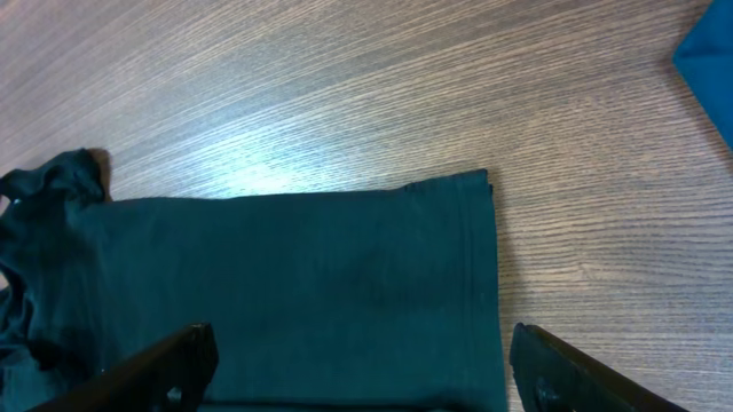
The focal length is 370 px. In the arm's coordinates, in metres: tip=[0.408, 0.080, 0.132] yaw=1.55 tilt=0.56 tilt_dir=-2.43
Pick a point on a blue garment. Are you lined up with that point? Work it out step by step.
Blue garment: pixel (703, 56)
Spot straight below the gripper: (454, 259)
Gap right in the image ≈ 0.112 m
Gap up in the image ≈ 0.101 m
Image right, in the arm's axes = (cos(yaw), sin(yaw)) = (cos(1.55), sin(1.55)) = (0.021, 1.000)
Image up, in the arm's axes = (-sin(yaw), cos(yaw)) = (-1.000, 0.021)
Move = gap right × image right + gap up × image up = 0.112 × (0.021, 1.000) + 0.101 × (-1.000, 0.021) = (-0.099, 0.114) m
New position = tip + move = (0.408, 0.080) + (-0.099, 0.114) = (0.309, 0.194) m
Distance to move = √((-0.099)² + 0.114²) = 0.151 m
Lined up (within 0.02 m)? 0.151 ≥ 0.02, so no
